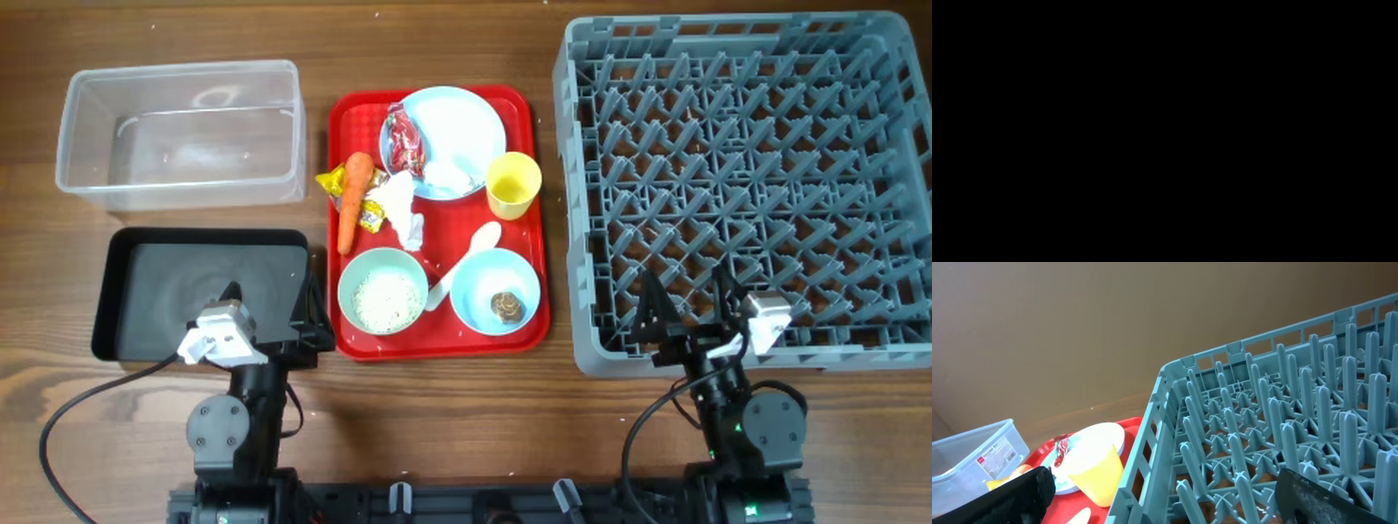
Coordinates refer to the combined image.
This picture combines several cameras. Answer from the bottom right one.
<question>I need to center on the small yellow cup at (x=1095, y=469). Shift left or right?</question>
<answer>left</answer>
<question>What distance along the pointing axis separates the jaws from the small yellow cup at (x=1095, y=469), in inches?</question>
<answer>6.2</answer>
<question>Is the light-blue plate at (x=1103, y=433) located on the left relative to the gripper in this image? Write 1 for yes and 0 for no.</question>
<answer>1</answer>
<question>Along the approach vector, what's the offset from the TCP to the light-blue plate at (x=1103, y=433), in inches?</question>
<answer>13.7</answer>
